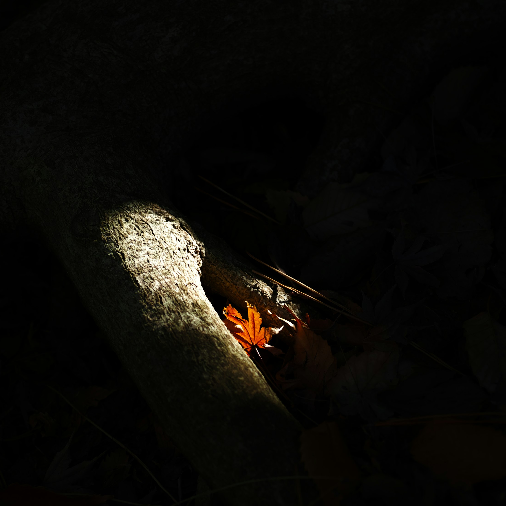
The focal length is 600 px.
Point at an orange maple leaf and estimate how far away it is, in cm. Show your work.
Position in the image: (248, 328)
Edge pixels: (223, 308), (277, 349)
Size in the image = sqrt((277 - 223)^2 + (349 - 308)^2) = 68 px
Real size ≈ 4.7 cm
Depth = focal length * real size / size in the image = 600 * 4.7 / 68 = 41.5 cm
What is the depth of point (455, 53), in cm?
48.6
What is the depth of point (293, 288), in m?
0.44
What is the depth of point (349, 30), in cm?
47.2
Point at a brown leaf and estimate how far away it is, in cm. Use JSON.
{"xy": [40, 499], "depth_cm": 40.8}
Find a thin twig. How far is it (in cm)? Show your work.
Position in the image: (115, 440)
Edge pixels: (46, 385), (176, 500)
Size in the image = sqrt((176 - 46)^2 + (500 - 385)^2) = 174 px
Real size ≈ 12.5 cm
Depth = focal length * real size / size in the image = 600 * 12.5 / 174 = 43.1 cm
